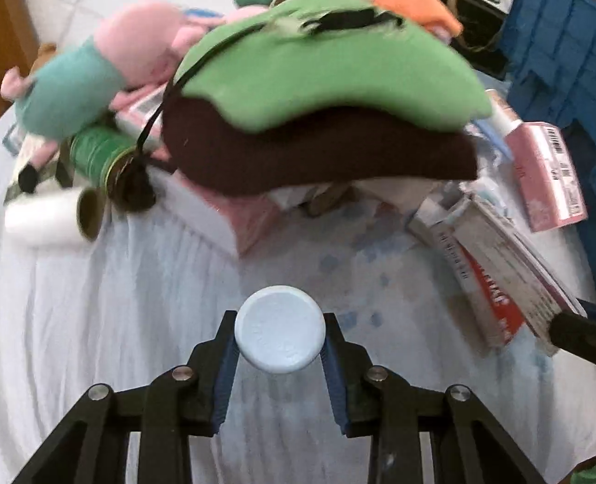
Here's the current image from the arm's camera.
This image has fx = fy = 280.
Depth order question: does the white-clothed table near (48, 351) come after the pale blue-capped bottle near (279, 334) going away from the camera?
yes

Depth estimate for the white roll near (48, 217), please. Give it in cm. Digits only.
16.8

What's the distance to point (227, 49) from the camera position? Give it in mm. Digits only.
141

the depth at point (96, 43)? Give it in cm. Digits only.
13.9

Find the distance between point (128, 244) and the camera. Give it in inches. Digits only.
7.1

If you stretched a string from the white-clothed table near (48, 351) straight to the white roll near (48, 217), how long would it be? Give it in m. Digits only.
0.111

